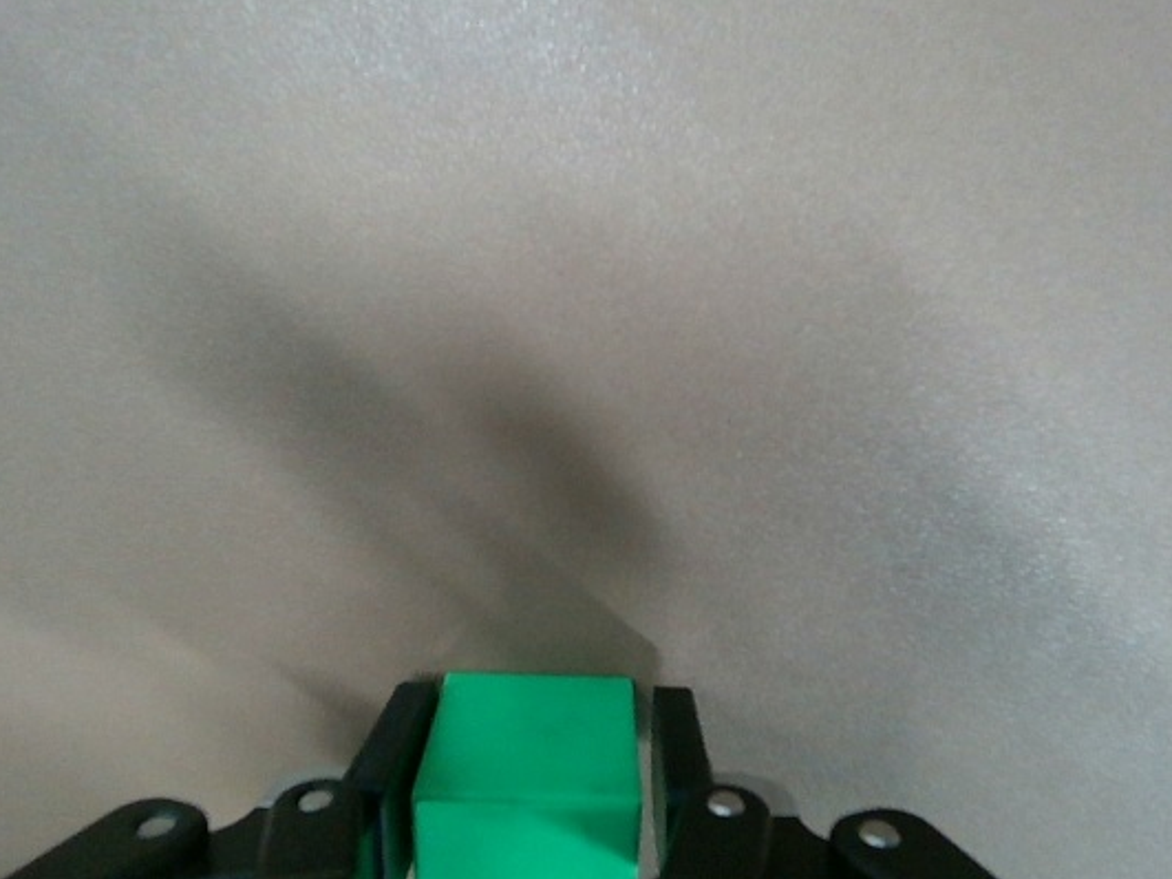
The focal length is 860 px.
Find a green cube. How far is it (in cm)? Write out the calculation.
Location: (530, 802)
Endpoints: (413, 820), (641, 820)
Size in pixels = 641 - 413 = 228 px
Real size ≈ 3.0 cm
Distance = focal length × real size / size in pixels = 860 × 3.0 / 228 = 11.3 cm
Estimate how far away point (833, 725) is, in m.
0.156
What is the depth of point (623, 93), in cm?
13.1
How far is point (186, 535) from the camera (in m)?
0.149
